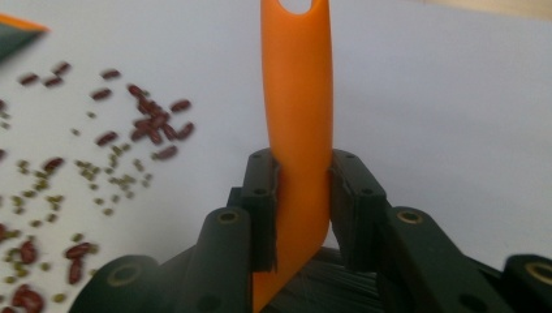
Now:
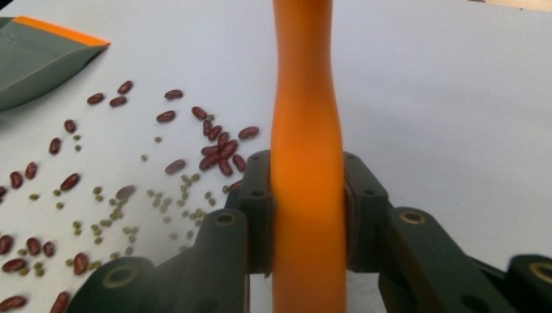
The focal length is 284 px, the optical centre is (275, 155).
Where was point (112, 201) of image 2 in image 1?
[37, 173]
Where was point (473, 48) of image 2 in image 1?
[384, 34]
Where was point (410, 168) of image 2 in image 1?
hidden
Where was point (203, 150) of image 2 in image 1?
[136, 123]
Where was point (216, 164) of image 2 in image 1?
[147, 135]
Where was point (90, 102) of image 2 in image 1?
[23, 83]
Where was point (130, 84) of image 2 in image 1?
[68, 66]
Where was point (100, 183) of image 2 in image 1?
[26, 156]
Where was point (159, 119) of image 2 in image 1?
[94, 97]
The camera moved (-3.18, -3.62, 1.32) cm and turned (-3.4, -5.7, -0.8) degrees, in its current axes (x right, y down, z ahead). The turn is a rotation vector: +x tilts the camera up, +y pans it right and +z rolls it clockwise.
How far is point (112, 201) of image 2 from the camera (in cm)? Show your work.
Match in image 1: (37, 173)
Lens distortion: small
Corrected for the turn = (37, 173) rotated by (3.4, 5.7, 0.8) degrees = (82, 153)
Shift in y = 153 - 201 = -48 px
Pixels from centre = 153 - 155 = -2 px
Depth = (focal length * move down - pixels from centre * move ahead) / shift = (284 * (-3.62) - (-2) * 1.32) / (-48) = (-1028.08 - (-2.64)) / (-48) = -1025.44 / (-48) = 21.4 cm
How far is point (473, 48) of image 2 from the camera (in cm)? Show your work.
Match in image 1: (384, 34)
Lens distortion: small
Corrected for the turn = (384, 34) rotated by (3.4, 5.7, 0.8) degrees = (424, 9)
Shift in x = 424 - 473 = -49 px
Pixels from centre = 424 - 275 = 149 px
Depth = (focal length * move right - pixels from centre * move ahead) / shift = (284 * (-3.18) - 149 * 1.32) / (-49) = (-903.12 - 196.68) / (-49) = -1099.8 / (-49) = 22.4 cm
